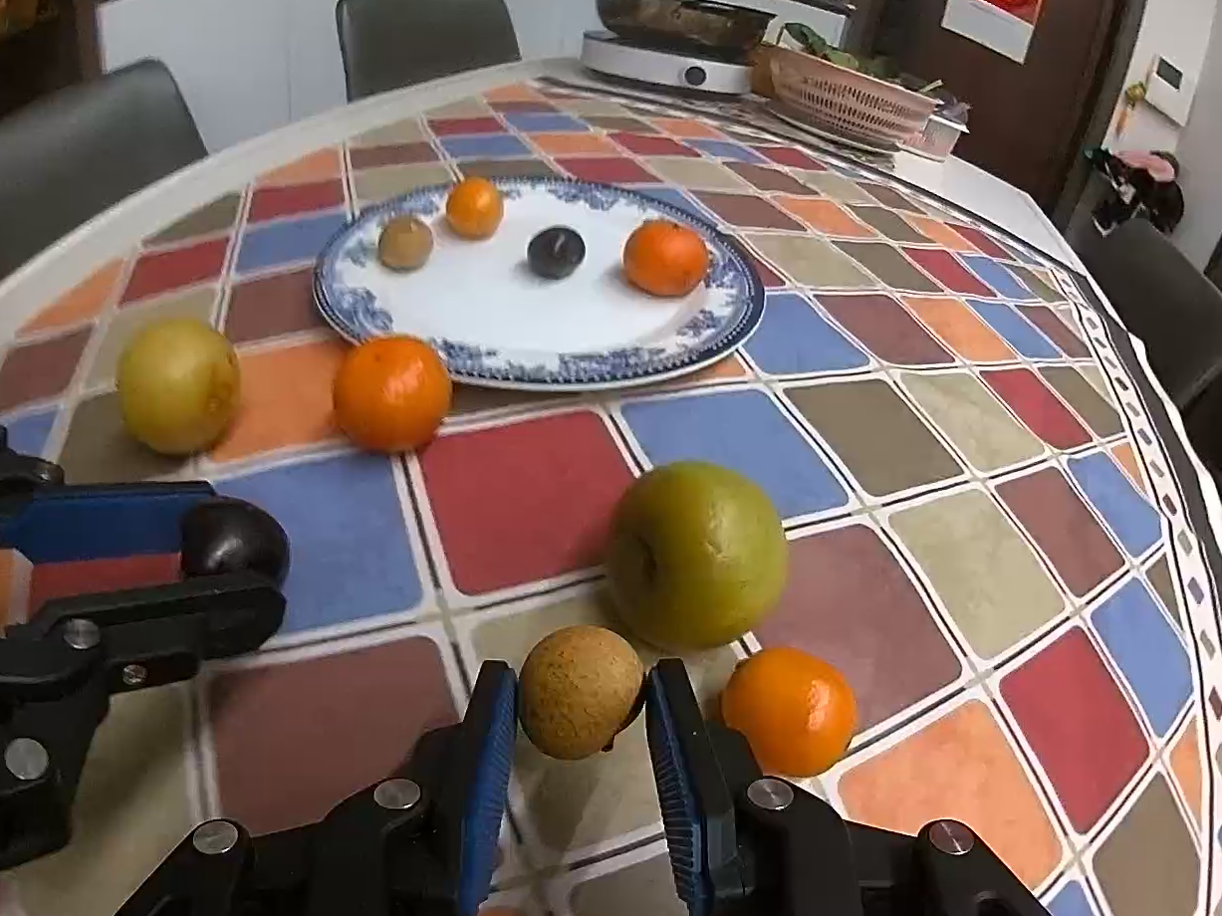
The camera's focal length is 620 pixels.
Question: Answer with the object that is smaller in real life, the green pear at (696, 558) or the round tan fruit at (580, 674).
Answer: The round tan fruit.

Question: The green pear at (696, 558) doesn't move. Which way, right or left, does the plate at (502, 324) need to travel in the image to reach it?
Answer: Right.

Question: the move from the plate at (502, 324) to the round tan fruit at (580, 674) in camera left/right, up/down, forward/back?
Answer: Right 3.3 cm / down 11.2 cm / back 14.1 cm.

Question: does moving the plate at (502, 324) to the green pear at (696, 558) mean bringing it closer to the camera or farther from the camera?
Answer: Closer.

Question: is the green pear at (696, 558) down or up from the plate at (502, 324) in the photo? one word answer
Answer: Down.

